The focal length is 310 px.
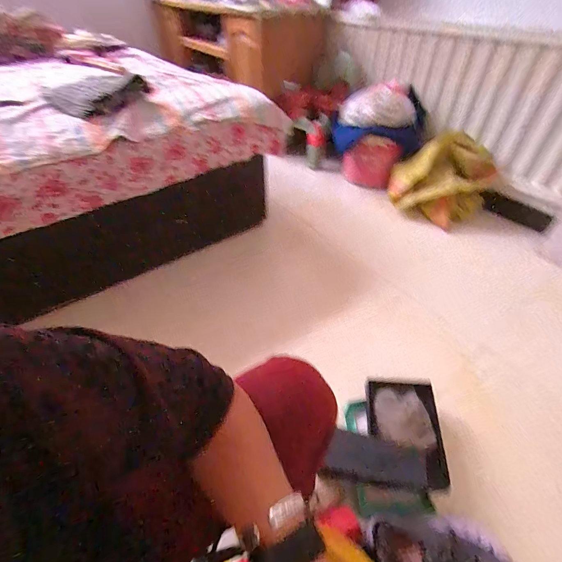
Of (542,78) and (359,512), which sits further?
(542,78)

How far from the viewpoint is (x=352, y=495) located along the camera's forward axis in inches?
25.28

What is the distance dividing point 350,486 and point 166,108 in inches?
44.92

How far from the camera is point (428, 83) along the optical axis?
1.530 m

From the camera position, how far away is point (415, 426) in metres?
0.703

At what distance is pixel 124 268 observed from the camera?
104.1 cm

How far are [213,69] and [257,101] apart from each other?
4.121 feet

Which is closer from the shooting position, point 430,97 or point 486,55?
point 486,55

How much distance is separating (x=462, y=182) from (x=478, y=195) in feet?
0.278

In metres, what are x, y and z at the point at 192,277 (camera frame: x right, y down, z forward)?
(-0.367, -0.013, 1.275)

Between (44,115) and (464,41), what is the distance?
5.525ft

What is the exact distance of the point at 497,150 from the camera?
1.382 meters

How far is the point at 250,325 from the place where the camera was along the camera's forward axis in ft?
4.439

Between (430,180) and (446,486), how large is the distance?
1.169 metres

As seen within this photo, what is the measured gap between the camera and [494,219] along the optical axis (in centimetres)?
130.0

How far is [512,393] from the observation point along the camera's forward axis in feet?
2.948

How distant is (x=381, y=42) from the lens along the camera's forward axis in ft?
5.031

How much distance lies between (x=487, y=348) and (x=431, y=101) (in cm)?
126.1

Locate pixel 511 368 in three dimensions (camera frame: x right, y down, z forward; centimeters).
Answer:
(72.8, 27.6, 96.8)

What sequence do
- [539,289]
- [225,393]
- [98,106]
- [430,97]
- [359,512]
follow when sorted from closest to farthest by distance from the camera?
[225,393]
[359,512]
[98,106]
[539,289]
[430,97]

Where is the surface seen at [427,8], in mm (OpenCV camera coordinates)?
(662, -1228, 1384)

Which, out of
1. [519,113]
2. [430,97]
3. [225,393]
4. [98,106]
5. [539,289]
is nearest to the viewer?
[225,393]

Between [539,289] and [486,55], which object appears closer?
[539,289]
